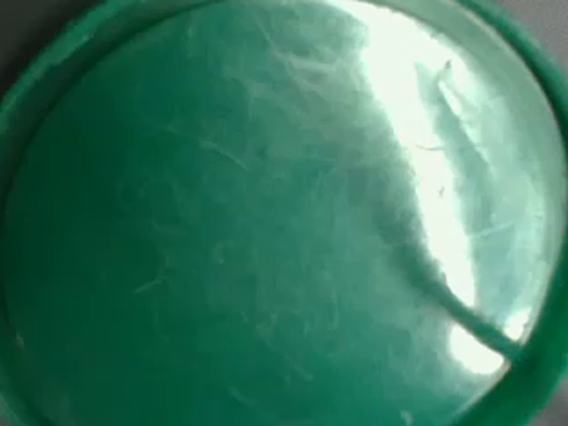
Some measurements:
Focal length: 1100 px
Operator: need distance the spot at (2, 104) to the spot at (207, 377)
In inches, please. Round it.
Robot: Roughly 2 inches in a straight line.
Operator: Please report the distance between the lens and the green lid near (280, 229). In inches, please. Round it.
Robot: It's 6 inches away.
